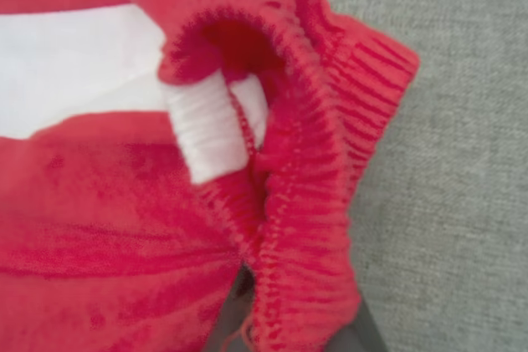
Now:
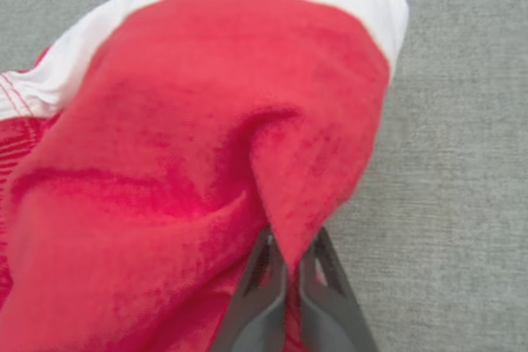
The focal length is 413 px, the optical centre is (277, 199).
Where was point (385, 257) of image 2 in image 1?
out of view
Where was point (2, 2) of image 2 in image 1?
out of view
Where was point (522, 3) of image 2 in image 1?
out of view
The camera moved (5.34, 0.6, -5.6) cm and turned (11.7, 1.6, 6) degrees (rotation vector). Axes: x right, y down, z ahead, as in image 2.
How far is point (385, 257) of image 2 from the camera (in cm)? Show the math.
Same point in image 1: out of view, so can't triangulate
Depth ≈ 14.0 cm
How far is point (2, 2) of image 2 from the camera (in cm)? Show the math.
Same point in image 1: out of view, so can't triangulate
Depth ≈ 23.8 cm
